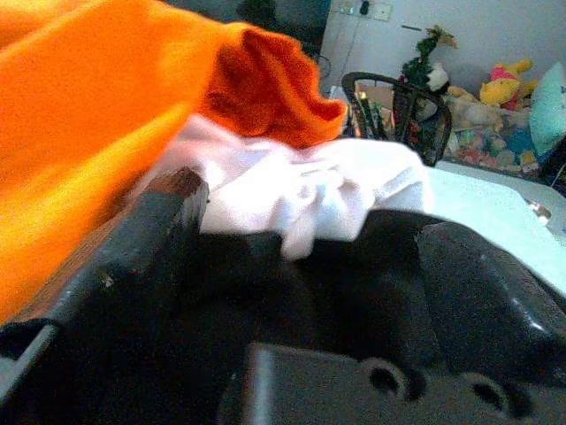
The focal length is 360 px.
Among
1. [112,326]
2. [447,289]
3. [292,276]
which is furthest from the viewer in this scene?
[292,276]

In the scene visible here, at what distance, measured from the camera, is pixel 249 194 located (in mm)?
115

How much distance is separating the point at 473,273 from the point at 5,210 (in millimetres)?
111

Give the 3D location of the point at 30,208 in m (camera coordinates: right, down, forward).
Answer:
(-0.061, 0.000, 0.086)

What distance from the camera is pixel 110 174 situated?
89 mm

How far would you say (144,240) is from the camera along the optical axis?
0.07 m

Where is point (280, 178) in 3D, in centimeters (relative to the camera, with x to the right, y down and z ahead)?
(0.0, -1.0, 12.5)

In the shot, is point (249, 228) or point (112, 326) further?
point (249, 228)

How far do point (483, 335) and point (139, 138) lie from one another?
92mm

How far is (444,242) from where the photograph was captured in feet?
0.30

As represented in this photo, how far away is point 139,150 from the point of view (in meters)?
0.09

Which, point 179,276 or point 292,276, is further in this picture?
point 292,276

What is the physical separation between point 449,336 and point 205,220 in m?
0.07

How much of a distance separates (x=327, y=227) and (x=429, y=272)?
0.04 meters

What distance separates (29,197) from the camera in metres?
0.09

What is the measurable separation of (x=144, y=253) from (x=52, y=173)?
4.7 cm

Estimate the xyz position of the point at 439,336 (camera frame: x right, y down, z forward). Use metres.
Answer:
(0.038, 0.031, 0.086)

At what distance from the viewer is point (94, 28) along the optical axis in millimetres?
93

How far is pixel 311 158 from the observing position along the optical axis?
0.17 m

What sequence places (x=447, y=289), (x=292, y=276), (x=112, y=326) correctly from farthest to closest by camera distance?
(x=292, y=276) > (x=447, y=289) > (x=112, y=326)

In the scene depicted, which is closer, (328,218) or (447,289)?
(447,289)

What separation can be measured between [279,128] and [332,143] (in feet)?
0.10

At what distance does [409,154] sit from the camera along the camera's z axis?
18.8 cm
